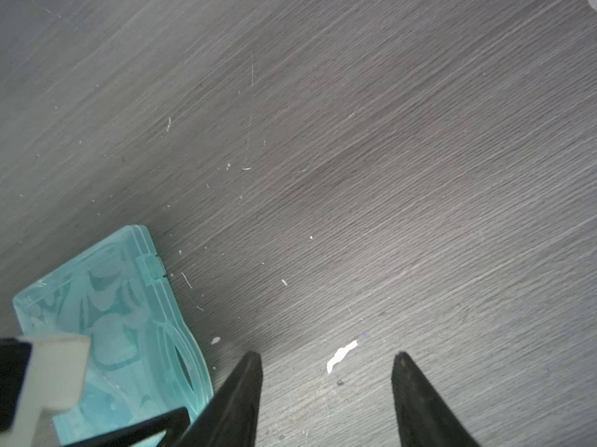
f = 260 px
Query: Does the blue case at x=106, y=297 lie left or right of the jaws?
Result: left
Query: What is the forward (approach-axis) distance from the jaw tips to the blue case? (Unit: cm) Leave out the unit.
Result: 12.7
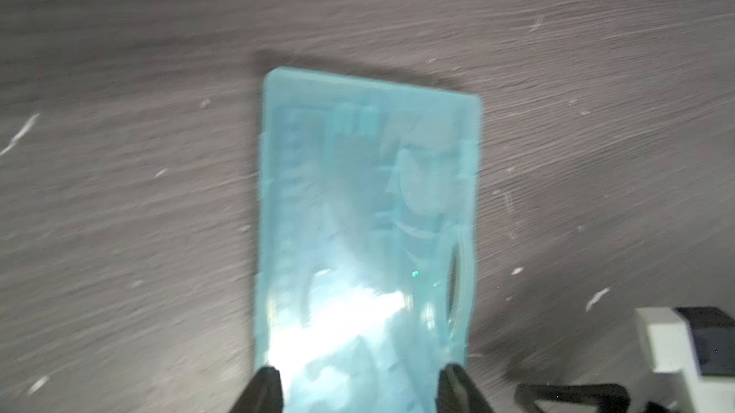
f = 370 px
Query: Does the blue case at x=367, y=148 lie left or right of the jaws?
Result: right
Query: What is the forward (approach-axis) distance from the jaw tips to the blue case at x=367, y=148? (Unit: cm) Leave out the unit.
Result: 16.5
